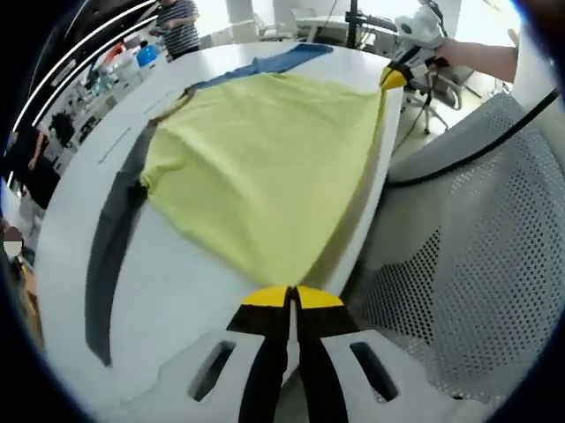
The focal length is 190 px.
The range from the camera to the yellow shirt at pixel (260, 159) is 20.5 cm.
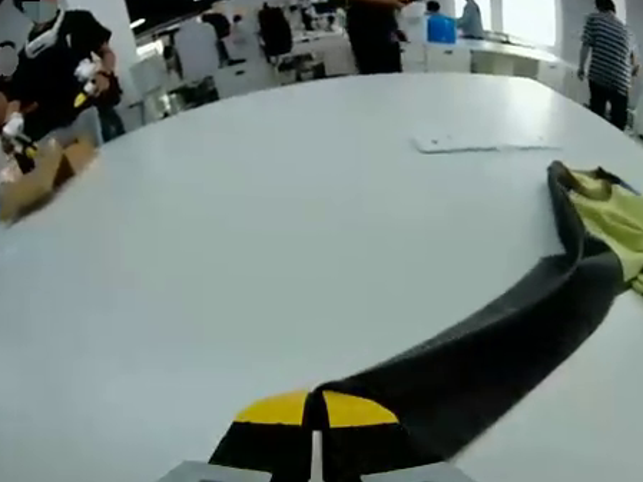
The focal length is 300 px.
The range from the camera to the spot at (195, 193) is 39.3 cm.
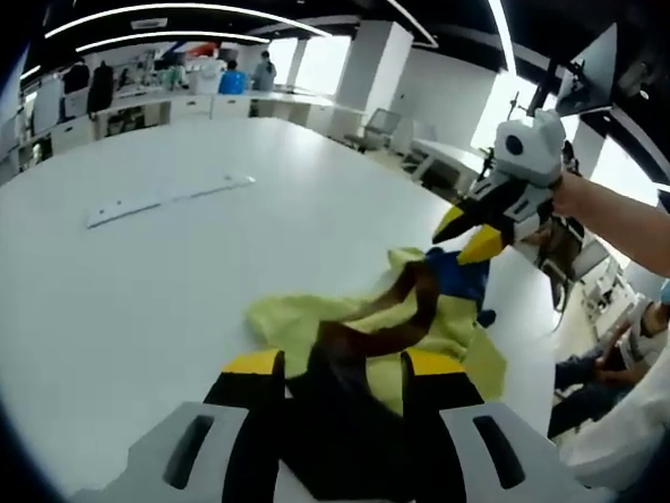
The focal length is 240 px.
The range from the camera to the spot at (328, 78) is 414.0 cm.
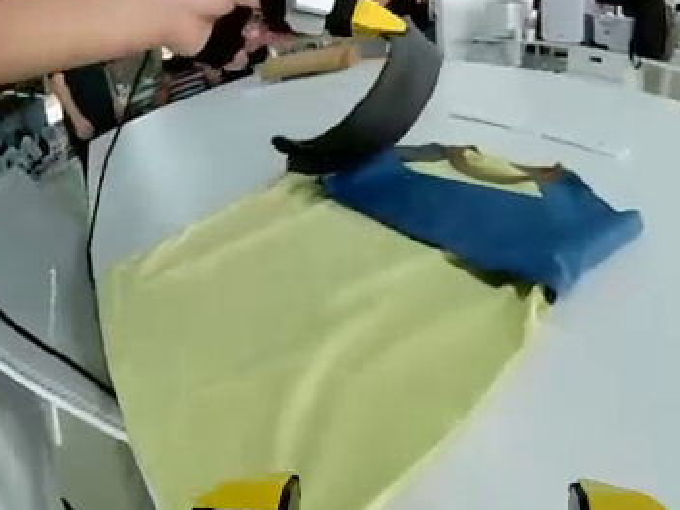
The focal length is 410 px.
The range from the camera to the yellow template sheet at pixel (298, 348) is 24.0 cm.
